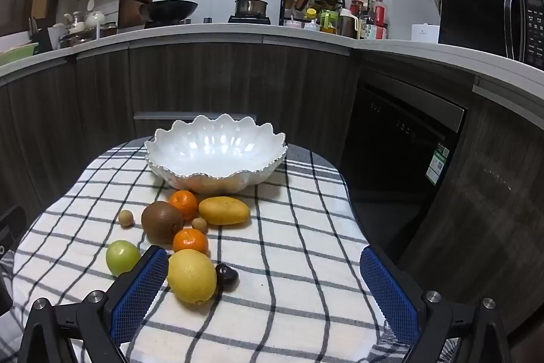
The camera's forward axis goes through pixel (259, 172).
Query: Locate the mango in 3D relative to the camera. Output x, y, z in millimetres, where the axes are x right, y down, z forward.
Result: (-64, 46, 330)
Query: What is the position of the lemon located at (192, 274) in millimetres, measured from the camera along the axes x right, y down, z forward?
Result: (-71, 94, 211)
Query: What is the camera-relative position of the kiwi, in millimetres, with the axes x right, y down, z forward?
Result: (-134, 53, 281)
